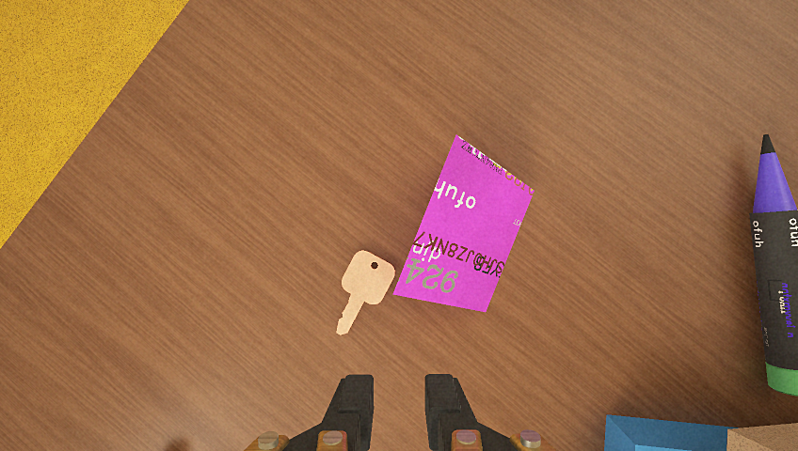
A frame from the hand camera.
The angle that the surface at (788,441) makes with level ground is 90°.
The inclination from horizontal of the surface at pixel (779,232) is 33°.
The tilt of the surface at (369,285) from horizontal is 0°.
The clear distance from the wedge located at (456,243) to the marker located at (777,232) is 0.11 m.
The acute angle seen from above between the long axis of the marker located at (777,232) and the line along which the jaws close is 85°.
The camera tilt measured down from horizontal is 85°.
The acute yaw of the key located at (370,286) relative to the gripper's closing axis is 62°.
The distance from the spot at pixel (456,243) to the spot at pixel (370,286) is 0.06 m.
